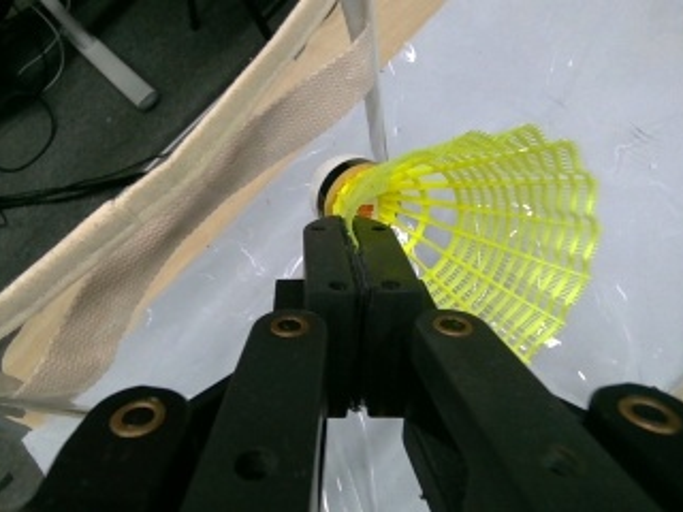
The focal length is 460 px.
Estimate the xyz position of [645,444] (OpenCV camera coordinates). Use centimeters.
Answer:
(3.6, 2.3, 5.7)

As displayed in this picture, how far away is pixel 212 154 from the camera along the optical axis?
13.4 cm

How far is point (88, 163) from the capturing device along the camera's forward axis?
1280mm

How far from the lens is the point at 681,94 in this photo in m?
0.33

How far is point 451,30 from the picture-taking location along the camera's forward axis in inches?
15.04

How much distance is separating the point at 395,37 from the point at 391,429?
1.031 ft

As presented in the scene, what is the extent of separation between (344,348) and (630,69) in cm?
35.9

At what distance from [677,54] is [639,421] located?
376mm

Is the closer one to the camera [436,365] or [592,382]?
[436,365]

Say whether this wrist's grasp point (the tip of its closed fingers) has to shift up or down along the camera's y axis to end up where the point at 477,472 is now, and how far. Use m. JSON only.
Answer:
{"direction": "down", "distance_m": 0.020}

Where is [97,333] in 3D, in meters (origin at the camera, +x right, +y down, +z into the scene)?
(-0.092, 0.029, 0.167)

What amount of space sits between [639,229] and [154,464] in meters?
0.33

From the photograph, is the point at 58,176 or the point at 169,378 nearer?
the point at 169,378

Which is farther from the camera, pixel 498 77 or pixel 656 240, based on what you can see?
pixel 498 77

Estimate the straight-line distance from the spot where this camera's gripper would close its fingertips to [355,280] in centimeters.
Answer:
2.1

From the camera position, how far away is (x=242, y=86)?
0.13m

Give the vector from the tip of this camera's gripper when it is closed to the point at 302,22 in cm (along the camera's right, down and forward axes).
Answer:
(-1.5, -7.8, 2.7)

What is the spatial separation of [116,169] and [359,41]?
4.133ft

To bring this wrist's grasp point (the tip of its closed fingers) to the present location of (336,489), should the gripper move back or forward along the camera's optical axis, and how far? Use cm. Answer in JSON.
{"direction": "forward", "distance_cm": 16.2}

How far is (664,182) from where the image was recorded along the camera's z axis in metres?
0.31

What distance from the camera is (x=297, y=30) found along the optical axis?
13.9cm

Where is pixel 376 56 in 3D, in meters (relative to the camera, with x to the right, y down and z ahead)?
(0.014, -0.080, 0.187)

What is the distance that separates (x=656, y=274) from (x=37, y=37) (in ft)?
6.14

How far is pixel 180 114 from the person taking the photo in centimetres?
127.1

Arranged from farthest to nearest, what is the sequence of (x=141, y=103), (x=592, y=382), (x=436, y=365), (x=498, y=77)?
(x=141, y=103) > (x=498, y=77) > (x=592, y=382) > (x=436, y=365)

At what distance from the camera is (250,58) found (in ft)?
4.22

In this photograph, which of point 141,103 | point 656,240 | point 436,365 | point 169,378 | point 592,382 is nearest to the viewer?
point 436,365
